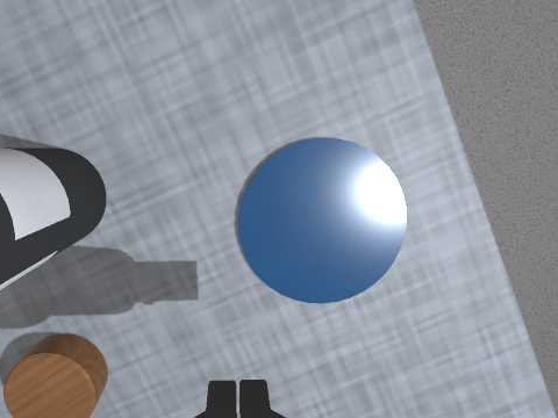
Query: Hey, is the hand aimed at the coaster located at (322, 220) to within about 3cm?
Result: no
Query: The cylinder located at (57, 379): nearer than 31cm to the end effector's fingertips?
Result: yes
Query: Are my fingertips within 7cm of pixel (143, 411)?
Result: no
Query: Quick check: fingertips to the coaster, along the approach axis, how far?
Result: 9.7cm
